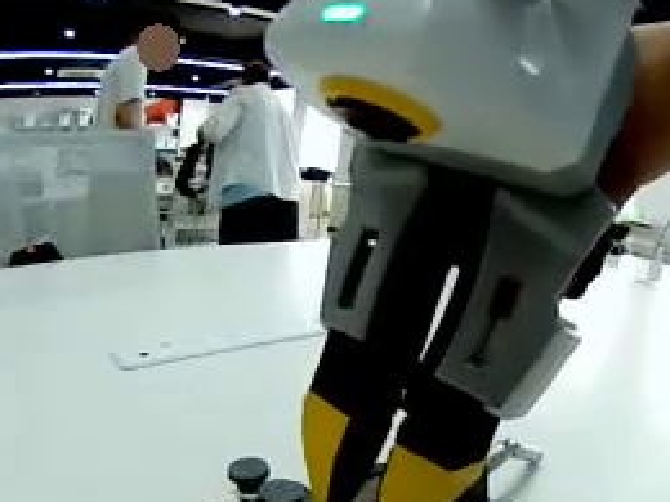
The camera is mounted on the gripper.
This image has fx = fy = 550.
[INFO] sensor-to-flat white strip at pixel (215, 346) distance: 22.0 inches
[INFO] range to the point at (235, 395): 17.5 inches
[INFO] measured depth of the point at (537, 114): 4.1 inches
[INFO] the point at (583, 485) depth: 12.3 inches
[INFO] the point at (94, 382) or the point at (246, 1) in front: the point at (94, 382)
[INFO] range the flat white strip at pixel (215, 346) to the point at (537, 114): 19.7 inches
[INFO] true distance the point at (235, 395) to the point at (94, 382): 5.5 inches
